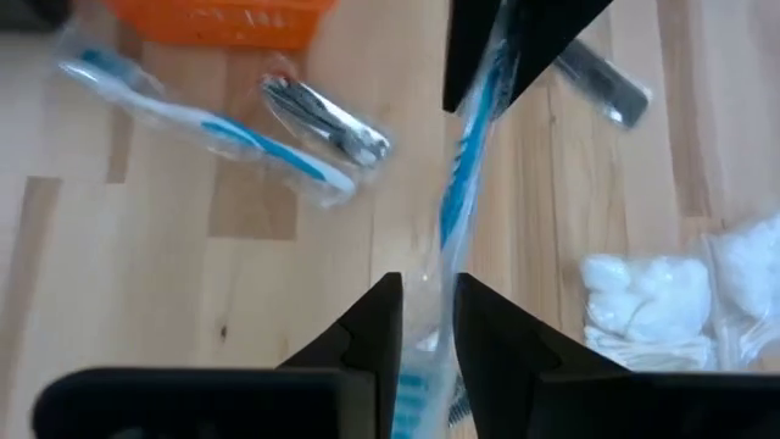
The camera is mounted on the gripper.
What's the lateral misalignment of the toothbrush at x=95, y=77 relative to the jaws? 16.4 cm left.
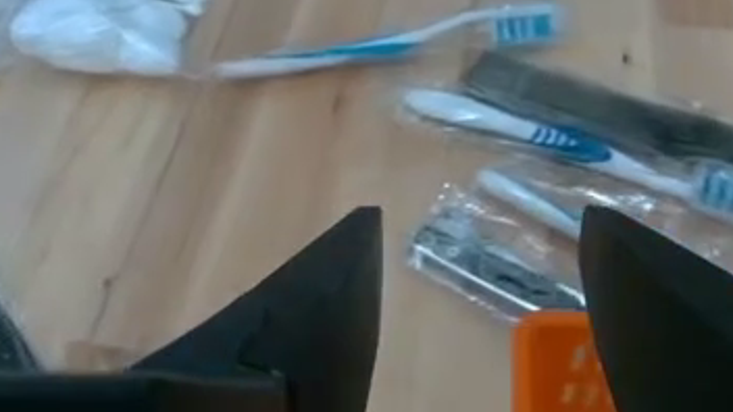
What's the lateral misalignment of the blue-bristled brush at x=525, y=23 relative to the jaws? 3.6 cm right.
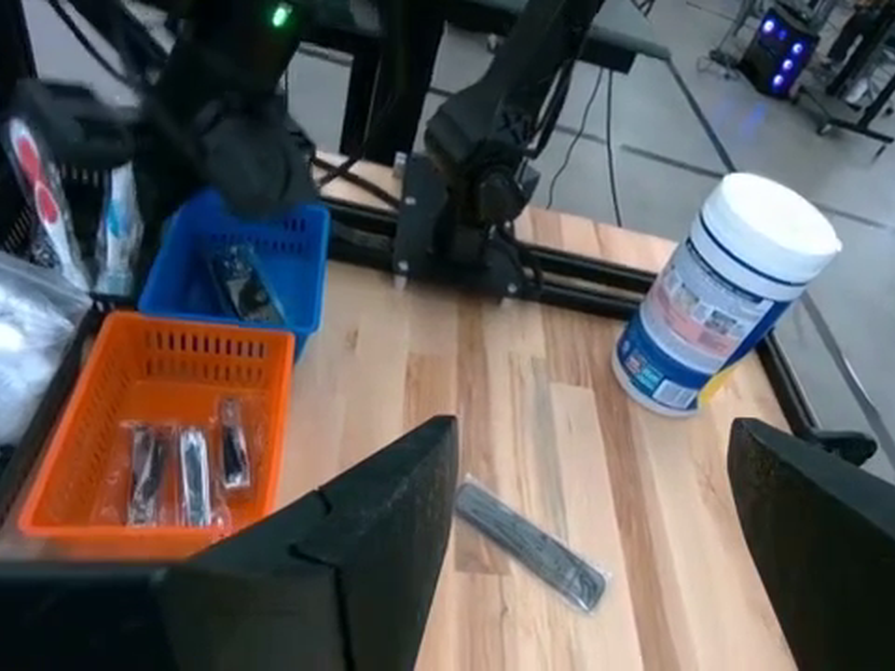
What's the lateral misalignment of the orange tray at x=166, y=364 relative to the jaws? 26.6 cm left.
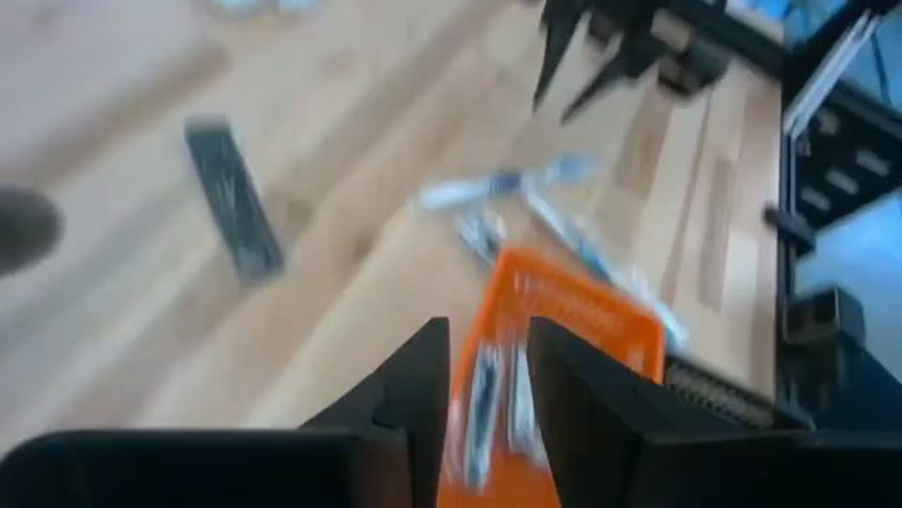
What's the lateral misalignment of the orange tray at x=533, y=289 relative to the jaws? 4.1 cm right.
